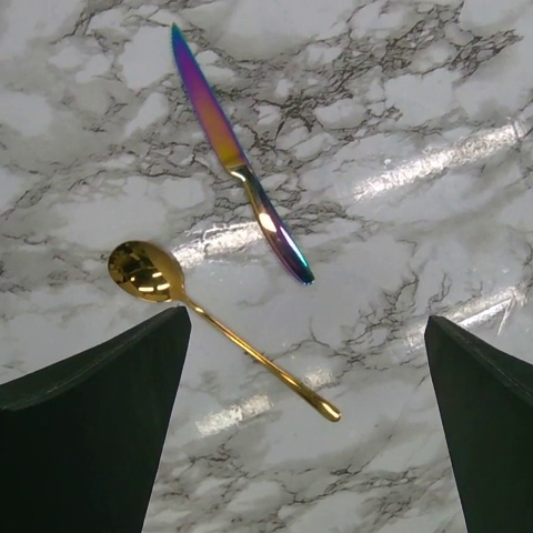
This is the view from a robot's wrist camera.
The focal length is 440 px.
Robot self-check: advance 50 centimetres in gripper direction; still short of the iridescent purple-rainbow utensil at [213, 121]?
Answer: No.
Is the gap between the fingertips and the gold spoon smaller than 40 centimetres?
Answer: Yes.
How far is the iridescent purple-rainbow utensil displaced sideways from the gripper fingers? Answer in centimetres. Use signs: + is right.
Answer: -7.4
